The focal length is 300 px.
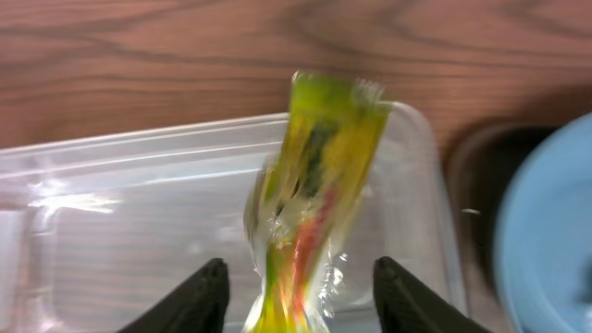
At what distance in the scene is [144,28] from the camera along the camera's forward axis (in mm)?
294

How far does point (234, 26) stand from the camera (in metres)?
0.281

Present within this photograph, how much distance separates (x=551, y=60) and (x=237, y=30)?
0.880ft

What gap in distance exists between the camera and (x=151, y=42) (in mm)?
290

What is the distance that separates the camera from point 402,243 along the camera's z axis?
0.742 ft

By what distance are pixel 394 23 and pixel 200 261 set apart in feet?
0.853

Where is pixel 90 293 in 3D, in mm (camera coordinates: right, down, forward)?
(-172, 105, 246)

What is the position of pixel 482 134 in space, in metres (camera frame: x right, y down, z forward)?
(0.145, -0.026, 0.236)

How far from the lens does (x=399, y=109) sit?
0.248m

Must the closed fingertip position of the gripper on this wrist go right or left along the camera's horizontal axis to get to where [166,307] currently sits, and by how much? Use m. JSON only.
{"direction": "left", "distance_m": 0.028}

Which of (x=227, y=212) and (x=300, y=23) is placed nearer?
(x=227, y=212)

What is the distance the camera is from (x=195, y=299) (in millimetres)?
71

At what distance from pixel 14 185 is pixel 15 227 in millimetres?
37

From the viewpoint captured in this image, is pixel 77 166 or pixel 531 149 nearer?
pixel 531 149

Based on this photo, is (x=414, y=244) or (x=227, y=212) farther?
(x=227, y=212)

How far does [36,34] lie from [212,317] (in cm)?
38.1

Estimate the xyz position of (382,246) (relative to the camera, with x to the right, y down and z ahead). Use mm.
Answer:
(64, 60, 228)

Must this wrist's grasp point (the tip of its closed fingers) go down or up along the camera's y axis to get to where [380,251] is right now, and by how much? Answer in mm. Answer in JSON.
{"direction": "down", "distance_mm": 30}

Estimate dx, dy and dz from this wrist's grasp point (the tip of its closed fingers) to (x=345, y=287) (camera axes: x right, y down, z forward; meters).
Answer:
(0.036, 0.056, 0.129)

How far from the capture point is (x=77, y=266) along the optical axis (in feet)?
0.829

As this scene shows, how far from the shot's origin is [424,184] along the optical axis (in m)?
0.236

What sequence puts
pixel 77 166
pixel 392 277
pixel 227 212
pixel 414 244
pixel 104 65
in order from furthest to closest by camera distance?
pixel 104 65
pixel 77 166
pixel 227 212
pixel 414 244
pixel 392 277

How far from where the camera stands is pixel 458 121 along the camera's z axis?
240mm

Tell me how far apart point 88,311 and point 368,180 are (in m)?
0.251

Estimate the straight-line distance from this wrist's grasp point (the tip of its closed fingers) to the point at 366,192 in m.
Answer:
0.152

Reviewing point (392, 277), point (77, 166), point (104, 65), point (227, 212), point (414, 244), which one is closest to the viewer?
point (392, 277)

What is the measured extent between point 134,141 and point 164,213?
73 millimetres
